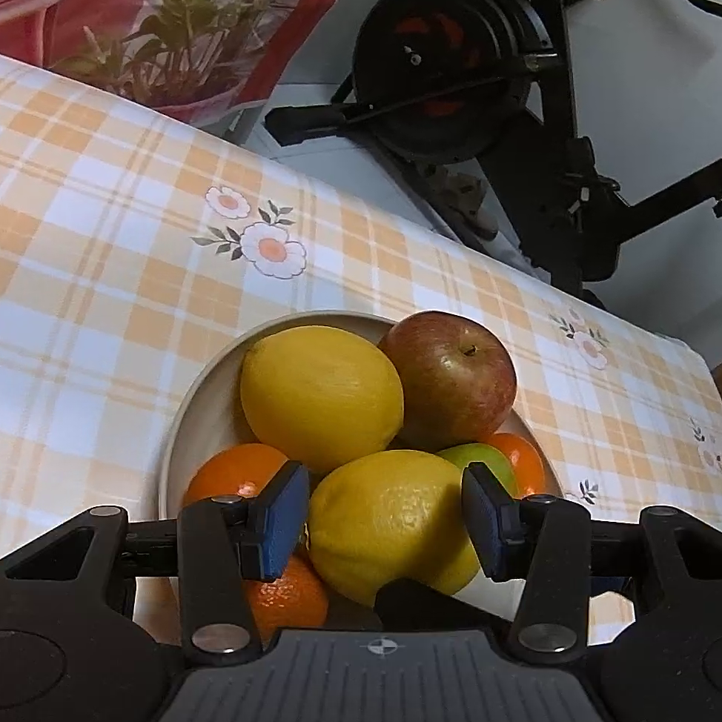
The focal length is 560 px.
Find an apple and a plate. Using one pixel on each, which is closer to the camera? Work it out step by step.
Apple: at (451, 380), depth ≈ 22.4 cm
Plate: at (207, 395), depth ≈ 19.7 cm
Compare the depths: 19.7 < 22.4
Closer: plate
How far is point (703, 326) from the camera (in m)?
1.298
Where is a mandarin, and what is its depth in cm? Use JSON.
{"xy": [233, 473], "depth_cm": 17.2}
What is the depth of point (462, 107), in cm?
118.6
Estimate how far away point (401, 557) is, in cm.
14.7
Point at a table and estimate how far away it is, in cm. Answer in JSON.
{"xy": [25, 287], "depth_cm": 19.8}
